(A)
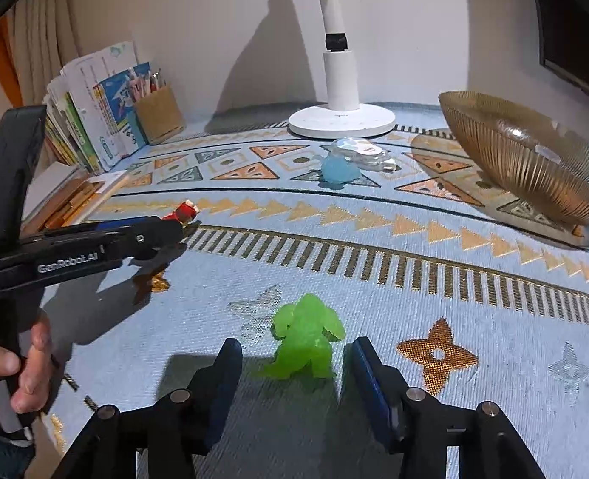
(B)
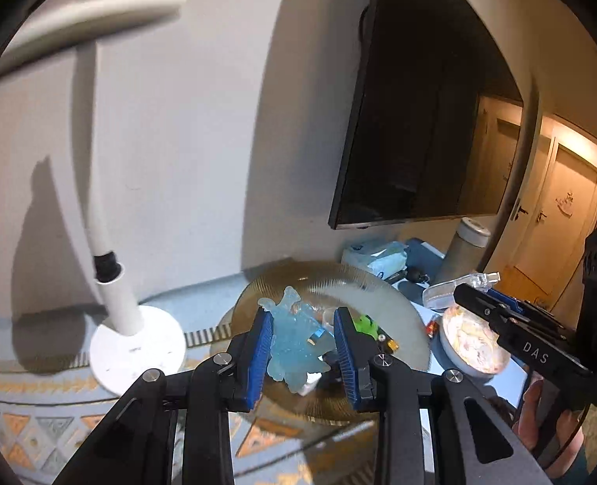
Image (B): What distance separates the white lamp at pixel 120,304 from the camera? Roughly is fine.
approximately 24 cm
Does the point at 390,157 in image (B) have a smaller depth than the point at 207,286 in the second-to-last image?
no
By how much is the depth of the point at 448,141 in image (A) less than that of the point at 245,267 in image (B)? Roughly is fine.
12 cm
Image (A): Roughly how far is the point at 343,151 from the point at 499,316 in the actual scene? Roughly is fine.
approximately 21 cm
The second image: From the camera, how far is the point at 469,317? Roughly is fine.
approximately 41 cm
